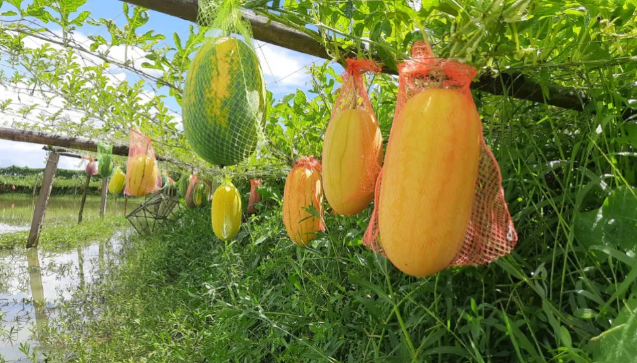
does the orange mesh net bag at (438, 174) sit closer to the lens than the green striped melon at (224, 101) does Answer: Yep
does the surface at (359, 172) sit closer to the lens than the surface at (436, 183) does Answer: Nope
Determine whether the surface at (440, 110) is positioned at a distance of less than 1.5 m from the camera. Answer: Yep
So how far away from us is the surface at (418, 64) in this picture? Answer: 1.009 m
What's the spatial distance between the orange mesh net bag at (438, 174) and the green striped melon at (224, 101)? Answer: 0.573 m
Could you work out the distance between the surface at (359, 172) and the surface at (418, 64)? Answer: 0.367 m
How far is the surface at (440, 110) from the surface at (436, 183)? Answer: 0.129 m
